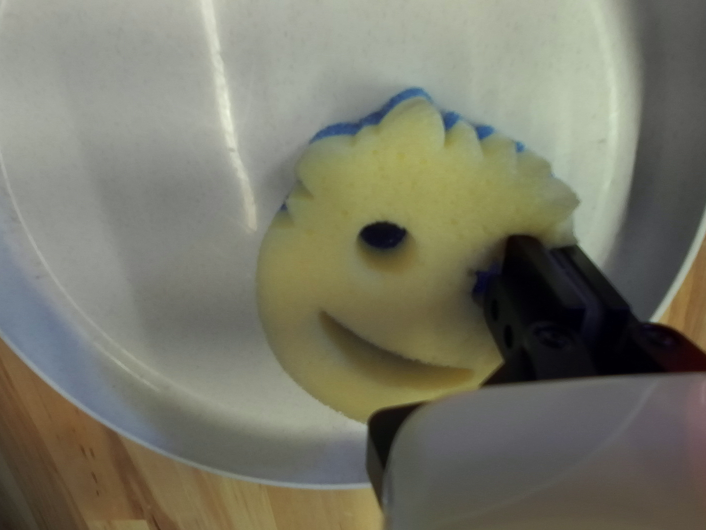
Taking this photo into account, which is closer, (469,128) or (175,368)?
(469,128)

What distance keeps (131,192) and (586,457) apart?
16.9 centimetres

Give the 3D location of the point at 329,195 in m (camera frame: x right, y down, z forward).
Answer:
(-0.007, -0.020, 0.151)

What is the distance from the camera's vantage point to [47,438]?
24.9 centimetres

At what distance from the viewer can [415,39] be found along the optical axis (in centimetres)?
16.3

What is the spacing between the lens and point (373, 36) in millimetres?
163

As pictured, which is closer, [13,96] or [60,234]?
[13,96]

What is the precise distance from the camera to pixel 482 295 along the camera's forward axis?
0.523ft

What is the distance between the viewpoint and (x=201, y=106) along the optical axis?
6.82 inches

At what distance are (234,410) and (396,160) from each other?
142mm

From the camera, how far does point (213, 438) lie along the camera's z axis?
22.5 centimetres

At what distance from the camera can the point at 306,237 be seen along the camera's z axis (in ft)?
0.517

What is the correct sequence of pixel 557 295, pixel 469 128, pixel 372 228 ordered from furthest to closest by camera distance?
pixel 372 228, pixel 469 128, pixel 557 295

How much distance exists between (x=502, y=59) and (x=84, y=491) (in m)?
0.279

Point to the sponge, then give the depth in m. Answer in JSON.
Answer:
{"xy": [417, 196], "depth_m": 0.149}

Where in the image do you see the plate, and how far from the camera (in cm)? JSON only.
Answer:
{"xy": [123, 196], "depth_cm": 18.8}

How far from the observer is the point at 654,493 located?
65 millimetres

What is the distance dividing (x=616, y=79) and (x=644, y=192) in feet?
0.124

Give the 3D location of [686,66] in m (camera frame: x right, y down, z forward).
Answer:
(0.093, -0.055, 0.152)
